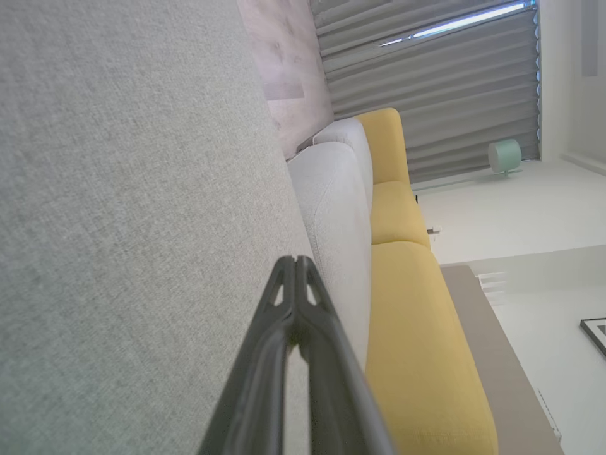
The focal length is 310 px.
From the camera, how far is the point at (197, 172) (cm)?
20 cm
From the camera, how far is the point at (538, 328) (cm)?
161 cm
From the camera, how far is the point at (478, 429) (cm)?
73 cm
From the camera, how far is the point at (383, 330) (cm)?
108 cm
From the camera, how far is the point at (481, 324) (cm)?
141 cm
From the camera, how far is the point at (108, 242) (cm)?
13 cm
